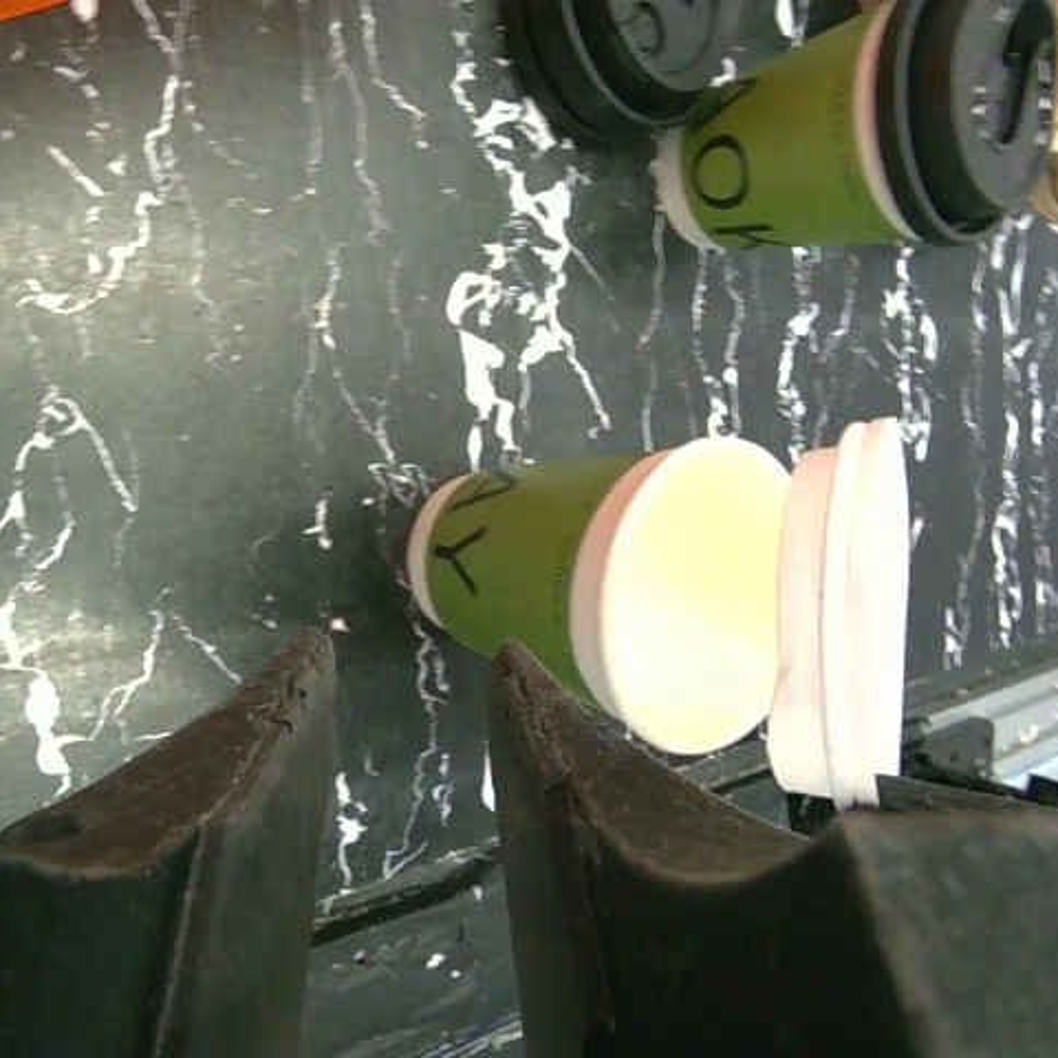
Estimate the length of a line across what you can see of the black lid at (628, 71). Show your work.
Real span ≈ 7.3 cm
Endpoints: (519, 71), (717, 71)
Apparent span = 717 − 519 = 198 px
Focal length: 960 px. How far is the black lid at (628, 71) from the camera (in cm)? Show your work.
Depth = focal length × real span / apparent span = 960 × 7.3 / 198 = 35.4 cm
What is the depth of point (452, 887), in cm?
36.6
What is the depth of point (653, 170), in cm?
38.6
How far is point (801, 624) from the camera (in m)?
0.181
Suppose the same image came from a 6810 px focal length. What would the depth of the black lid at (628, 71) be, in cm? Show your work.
Depth = focal length × real span / apparent span = 6810 × 7.3 / 198 = 251.1 cm
